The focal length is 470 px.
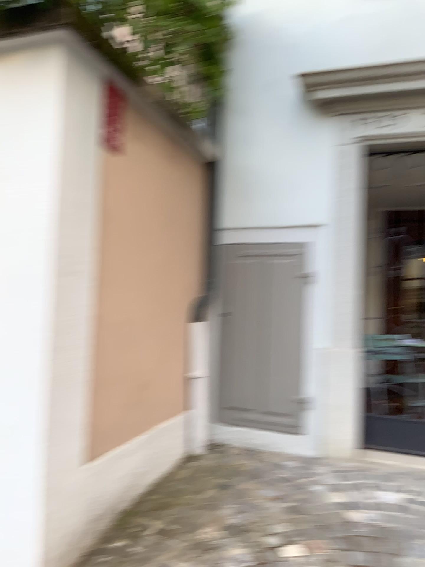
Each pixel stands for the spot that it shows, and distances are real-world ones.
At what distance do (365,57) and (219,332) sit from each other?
2058 millimetres

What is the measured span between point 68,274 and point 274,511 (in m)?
1.51

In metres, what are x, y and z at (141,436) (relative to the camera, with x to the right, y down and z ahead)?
(-0.34, 0.78, 2.31)

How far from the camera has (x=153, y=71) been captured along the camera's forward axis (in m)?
2.12

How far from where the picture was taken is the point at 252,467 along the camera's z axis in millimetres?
2811

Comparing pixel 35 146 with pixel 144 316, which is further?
pixel 144 316

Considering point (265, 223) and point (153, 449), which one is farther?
point (265, 223)

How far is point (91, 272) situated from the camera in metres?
1.87

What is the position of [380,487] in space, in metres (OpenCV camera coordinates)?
(0.91, 1.12, 2.53)

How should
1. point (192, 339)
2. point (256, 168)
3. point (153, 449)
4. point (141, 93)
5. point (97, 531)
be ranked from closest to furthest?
point (97, 531) < point (141, 93) < point (153, 449) < point (192, 339) < point (256, 168)

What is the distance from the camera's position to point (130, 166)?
2.16 meters

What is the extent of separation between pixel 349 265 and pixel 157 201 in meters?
1.34

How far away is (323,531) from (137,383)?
107 cm

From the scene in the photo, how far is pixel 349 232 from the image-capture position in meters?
3.02

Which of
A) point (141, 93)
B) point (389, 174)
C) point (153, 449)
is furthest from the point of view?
point (389, 174)

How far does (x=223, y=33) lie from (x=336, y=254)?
1.63 meters

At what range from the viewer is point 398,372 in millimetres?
3045

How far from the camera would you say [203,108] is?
9.32ft

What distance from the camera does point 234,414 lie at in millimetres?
3305

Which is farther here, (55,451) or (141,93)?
(141,93)

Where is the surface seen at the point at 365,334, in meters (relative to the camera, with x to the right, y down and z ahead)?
(0.96, 0.36, 2.96)

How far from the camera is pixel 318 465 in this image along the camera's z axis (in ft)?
9.23

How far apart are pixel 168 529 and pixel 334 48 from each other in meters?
3.03
